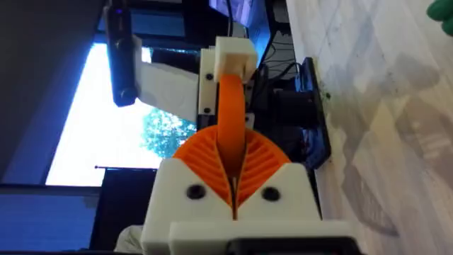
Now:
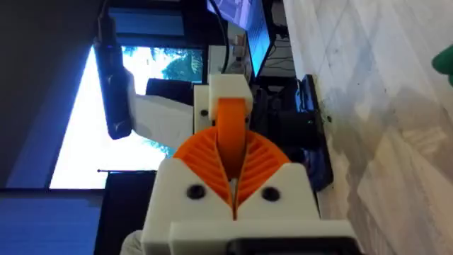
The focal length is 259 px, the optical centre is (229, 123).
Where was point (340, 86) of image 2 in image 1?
[339, 62]
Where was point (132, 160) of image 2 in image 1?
[129, 158]
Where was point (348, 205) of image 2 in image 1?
[344, 177]
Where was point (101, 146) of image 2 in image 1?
[99, 144]
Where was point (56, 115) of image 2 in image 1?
[55, 112]
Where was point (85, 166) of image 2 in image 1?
[84, 162]
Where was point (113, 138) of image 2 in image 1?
[118, 105]
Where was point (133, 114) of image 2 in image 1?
[138, 80]
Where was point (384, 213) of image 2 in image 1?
[381, 176]
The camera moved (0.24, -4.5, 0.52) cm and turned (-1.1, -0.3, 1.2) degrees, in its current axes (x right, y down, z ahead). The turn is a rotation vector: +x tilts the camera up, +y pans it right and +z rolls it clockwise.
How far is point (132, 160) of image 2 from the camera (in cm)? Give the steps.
Match in image 1: (129, 158)
Lens distortion: small
With the camera's turn undone = (129, 158) rotated by (1.1, 0.3, -1.2) degrees = (131, 155)
Parallax in y = 155 - 160 = -5 px, too small to triangulate
Depth by eye: about 263.8 cm
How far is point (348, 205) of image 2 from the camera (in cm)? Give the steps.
Match in image 1: (344, 177)
Lens distortion: small
With the camera's turn undone = (344, 177) rotated by (1.1, 0.3, -1.2) degrees = (346, 170)
Parallax in y = 170 - 205 = -35 px
Pixels from centre = 170 - 123 = 47 px
Depth = (focal length * move down - pixels from centre * move ahead) / parallax = (259 * (-4.5) - 47 * 0.52) / (-35) = (-1165.5 - 24.44) / (-35) = -1189.94 / (-35) = 34.0 cm
